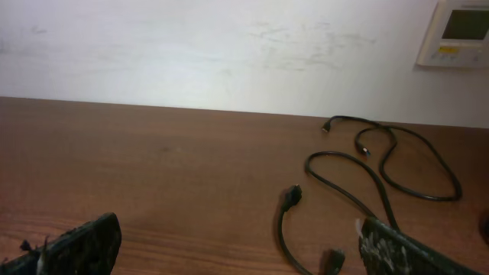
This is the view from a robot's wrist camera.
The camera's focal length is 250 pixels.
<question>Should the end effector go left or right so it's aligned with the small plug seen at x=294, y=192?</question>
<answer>right</answer>
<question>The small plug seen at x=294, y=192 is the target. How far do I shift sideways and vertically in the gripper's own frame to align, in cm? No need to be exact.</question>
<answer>right by 7 cm, down by 15 cm</answer>
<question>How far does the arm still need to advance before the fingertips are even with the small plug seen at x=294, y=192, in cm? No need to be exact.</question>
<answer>23 cm</answer>
